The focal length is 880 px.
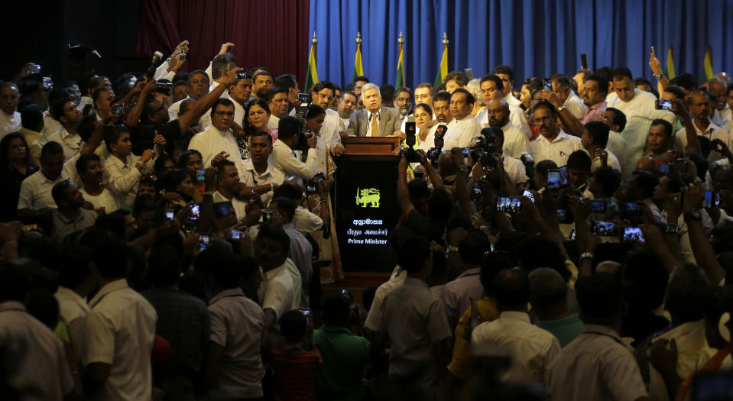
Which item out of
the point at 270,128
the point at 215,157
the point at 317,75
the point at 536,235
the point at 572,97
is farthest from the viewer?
the point at 317,75

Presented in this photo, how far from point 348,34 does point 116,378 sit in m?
11.5

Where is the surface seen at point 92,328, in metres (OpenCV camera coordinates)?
(-1.03, 0.48, 3.34)

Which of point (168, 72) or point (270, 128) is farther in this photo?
point (168, 72)

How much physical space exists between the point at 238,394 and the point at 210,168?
71.8 inches

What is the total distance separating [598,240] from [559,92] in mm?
4195

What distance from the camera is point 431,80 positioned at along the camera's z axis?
46.9ft

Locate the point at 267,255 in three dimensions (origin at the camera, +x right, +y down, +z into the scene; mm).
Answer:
(-544, 303, 4875)

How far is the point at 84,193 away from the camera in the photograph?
585 cm

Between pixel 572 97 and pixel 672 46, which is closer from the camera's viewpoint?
pixel 572 97

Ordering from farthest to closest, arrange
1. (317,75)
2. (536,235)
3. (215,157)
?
(317,75)
(215,157)
(536,235)

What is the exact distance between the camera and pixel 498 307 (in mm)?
3631

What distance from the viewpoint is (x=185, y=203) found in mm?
5383

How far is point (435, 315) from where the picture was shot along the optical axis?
4.13 metres

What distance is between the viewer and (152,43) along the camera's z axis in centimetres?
1354

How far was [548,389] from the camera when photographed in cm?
330

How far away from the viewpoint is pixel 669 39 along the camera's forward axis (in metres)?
14.6

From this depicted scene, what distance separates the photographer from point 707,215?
5.68 metres

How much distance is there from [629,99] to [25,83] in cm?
570

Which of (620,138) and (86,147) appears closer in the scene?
(86,147)

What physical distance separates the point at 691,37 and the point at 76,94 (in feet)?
34.0

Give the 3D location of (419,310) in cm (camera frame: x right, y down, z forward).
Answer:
(25, 51, 414)

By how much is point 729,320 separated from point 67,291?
2507mm
